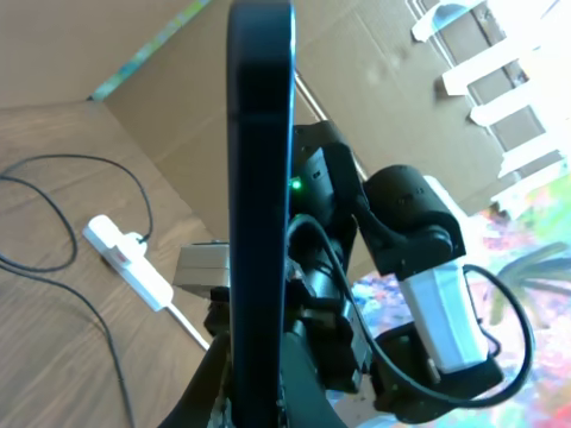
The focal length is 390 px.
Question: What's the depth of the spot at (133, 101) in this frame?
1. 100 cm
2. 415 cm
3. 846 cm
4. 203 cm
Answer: 1. 100 cm

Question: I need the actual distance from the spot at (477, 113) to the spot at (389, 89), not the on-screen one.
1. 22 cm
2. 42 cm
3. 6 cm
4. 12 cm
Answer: 1. 22 cm

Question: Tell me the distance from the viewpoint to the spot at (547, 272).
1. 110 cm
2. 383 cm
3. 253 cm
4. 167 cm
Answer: 1. 110 cm

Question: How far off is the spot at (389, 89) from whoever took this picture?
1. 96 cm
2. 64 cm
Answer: 1. 96 cm

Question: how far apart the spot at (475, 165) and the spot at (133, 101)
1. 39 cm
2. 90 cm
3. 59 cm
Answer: 2. 90 cm

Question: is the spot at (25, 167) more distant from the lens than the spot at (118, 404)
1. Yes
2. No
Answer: 1. Yes

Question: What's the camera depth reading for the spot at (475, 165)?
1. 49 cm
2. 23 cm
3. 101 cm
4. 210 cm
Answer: 3. 101 cm

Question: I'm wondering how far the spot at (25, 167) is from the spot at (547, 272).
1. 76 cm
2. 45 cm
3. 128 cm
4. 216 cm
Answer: 3. 128 cm

